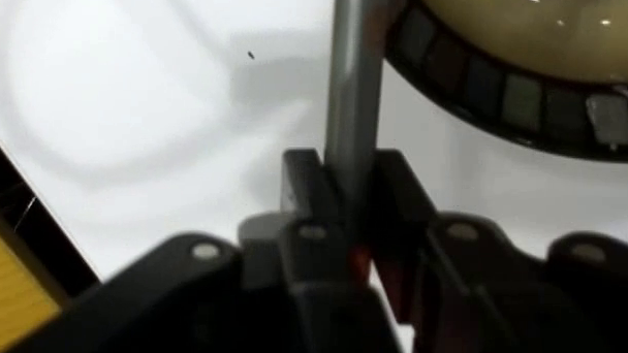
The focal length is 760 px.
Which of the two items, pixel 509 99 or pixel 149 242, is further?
pixel 149 242

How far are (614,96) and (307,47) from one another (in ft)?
0.363

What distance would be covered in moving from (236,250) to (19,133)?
9.54 inches

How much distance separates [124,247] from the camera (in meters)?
0.364

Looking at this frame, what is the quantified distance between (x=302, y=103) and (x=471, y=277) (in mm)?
207

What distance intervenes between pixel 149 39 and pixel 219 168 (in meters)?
0.068

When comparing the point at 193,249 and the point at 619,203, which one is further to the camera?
the point at 619,203

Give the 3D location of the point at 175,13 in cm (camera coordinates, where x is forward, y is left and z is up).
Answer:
(29.8, 5.6, 6.6)

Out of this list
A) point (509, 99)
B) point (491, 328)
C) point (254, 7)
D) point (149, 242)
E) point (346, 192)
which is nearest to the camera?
point (491, 328)

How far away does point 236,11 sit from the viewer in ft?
0.975

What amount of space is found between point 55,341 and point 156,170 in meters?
0.246

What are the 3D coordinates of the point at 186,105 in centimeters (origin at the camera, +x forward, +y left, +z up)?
(32.0, 5.5, 3.0)

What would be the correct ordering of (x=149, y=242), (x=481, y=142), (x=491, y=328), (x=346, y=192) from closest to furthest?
(x=491, y=328) → (x=346, y=192) → (x=481, y=142) → (x=149, y=242)

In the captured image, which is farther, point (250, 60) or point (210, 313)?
point (250, 60)

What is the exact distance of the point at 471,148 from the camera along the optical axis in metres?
0.329

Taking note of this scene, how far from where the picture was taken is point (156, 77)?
0.313 metres

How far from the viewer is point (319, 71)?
1.020ft

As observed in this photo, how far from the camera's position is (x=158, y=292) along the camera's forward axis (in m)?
0.108

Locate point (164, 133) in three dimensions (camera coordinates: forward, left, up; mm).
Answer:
(328, 66, 19)

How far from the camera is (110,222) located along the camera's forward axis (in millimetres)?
356

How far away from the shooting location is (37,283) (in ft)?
1.180

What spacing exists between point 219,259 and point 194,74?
20.5 centimetres

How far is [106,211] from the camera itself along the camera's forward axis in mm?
352
